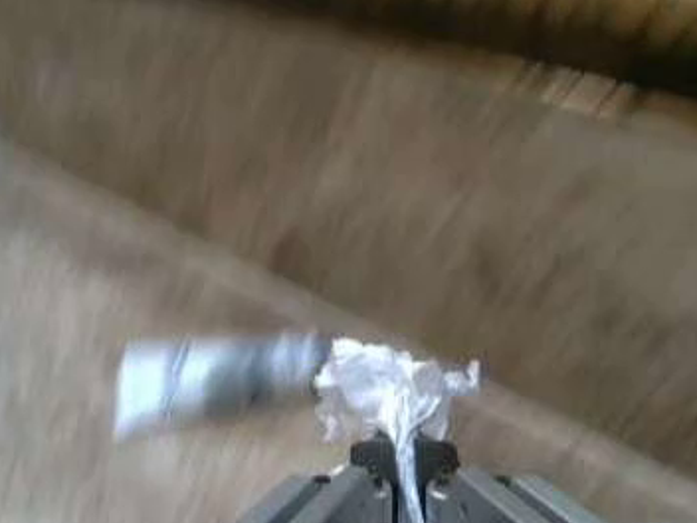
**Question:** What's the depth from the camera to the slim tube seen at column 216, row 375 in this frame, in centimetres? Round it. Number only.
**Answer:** 33

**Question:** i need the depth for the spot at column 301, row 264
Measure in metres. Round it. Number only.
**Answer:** 0.39

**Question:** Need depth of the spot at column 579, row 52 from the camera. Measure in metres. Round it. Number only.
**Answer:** 0.26

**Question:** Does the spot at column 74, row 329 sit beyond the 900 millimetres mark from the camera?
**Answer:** no

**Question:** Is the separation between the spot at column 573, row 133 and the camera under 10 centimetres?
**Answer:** no

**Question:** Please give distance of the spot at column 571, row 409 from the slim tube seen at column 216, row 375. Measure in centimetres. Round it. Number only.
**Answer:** 18

